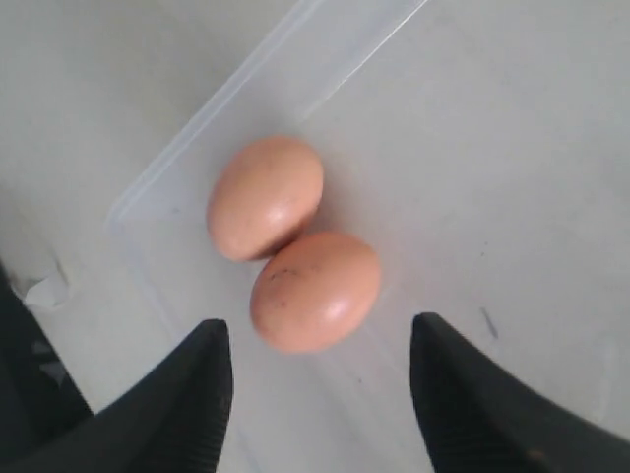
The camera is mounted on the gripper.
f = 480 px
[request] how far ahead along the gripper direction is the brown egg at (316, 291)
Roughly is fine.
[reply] Roughly 5 cm
